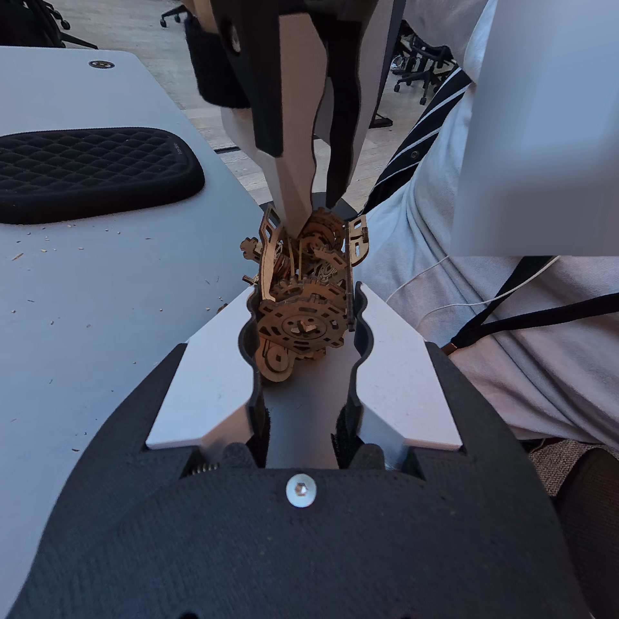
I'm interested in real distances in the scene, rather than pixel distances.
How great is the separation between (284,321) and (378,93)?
0.132 m

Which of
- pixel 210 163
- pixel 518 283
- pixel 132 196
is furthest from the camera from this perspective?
pixel 210 163

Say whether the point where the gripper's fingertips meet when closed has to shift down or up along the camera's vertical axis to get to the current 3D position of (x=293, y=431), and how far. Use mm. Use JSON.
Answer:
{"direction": "down", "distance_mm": 87}

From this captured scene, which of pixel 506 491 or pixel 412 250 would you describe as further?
pixel 412 250

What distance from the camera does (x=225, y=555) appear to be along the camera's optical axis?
4.2 cm

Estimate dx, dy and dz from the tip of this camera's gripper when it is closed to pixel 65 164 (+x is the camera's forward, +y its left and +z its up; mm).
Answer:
(81, 220, 116)

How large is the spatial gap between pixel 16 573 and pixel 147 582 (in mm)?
136

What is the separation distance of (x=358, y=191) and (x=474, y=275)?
1654 mm

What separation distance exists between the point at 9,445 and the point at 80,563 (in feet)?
0.470

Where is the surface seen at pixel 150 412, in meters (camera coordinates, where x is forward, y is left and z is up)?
(0.069, 0.042, -0.027)

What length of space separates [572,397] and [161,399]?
0.887 feet

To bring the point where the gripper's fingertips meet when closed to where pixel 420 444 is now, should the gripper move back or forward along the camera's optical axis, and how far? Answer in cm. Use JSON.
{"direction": "back", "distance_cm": 9.1}

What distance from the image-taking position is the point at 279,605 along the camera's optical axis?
0.038 metres

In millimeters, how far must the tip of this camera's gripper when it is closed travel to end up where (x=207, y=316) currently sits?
85

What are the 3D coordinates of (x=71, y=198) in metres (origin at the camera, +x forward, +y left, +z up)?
(0.214, 0.197, 0.092)

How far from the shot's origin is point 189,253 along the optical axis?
222mm

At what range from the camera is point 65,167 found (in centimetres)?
23.3

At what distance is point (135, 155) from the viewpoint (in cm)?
26.0

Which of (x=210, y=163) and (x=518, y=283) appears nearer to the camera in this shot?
(x=518, y=283)

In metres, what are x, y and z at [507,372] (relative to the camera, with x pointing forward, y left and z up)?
(0.217, -0.165, -0.052)

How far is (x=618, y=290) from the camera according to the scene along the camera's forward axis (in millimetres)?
156

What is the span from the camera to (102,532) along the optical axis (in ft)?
0.158

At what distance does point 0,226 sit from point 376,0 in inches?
11.69

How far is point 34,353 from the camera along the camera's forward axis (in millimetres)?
157

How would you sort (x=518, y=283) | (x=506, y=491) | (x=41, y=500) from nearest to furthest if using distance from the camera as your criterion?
(x=506, y=491) < (x=41, y=500) < (x=518, y=283)

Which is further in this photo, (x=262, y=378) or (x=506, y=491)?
(x=262, y=378)

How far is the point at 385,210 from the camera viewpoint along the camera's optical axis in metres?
0.327
